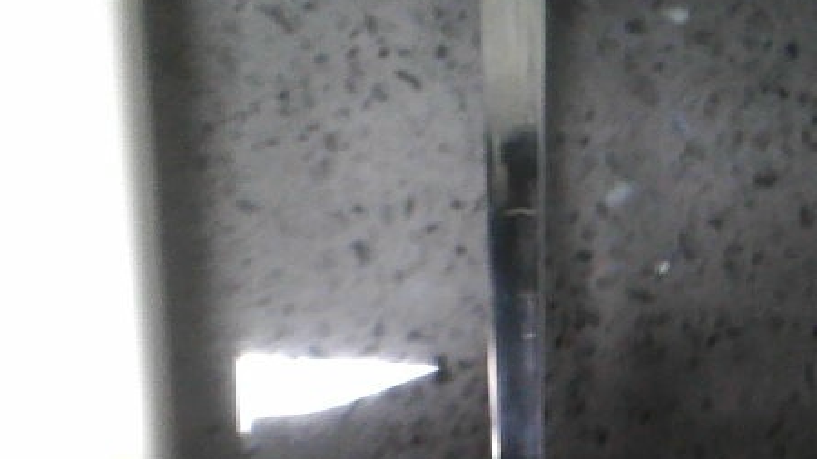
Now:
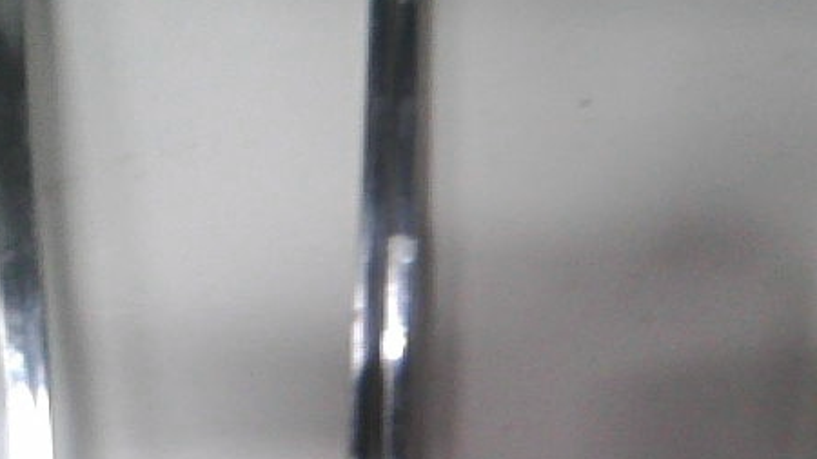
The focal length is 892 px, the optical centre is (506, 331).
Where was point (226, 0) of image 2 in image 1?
out of view
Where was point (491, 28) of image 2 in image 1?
out of view
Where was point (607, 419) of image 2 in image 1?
out of view
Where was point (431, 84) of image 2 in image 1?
out of view
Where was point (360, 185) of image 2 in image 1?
out of view
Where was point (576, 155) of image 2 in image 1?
out of view
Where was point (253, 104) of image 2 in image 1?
out of view
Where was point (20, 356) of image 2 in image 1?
out of view
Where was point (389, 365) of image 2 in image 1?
out of view
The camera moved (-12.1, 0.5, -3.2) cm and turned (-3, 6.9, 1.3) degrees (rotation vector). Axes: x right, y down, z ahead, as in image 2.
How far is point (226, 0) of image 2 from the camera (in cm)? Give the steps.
Same point in image 1: out of view, so can't triangulate
Depth by eye ≈ 13.9 cm
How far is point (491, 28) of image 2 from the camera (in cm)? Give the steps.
Same point in image 1: out of view, so can't triangulate
Depth by eye ≈ 14.2 cm
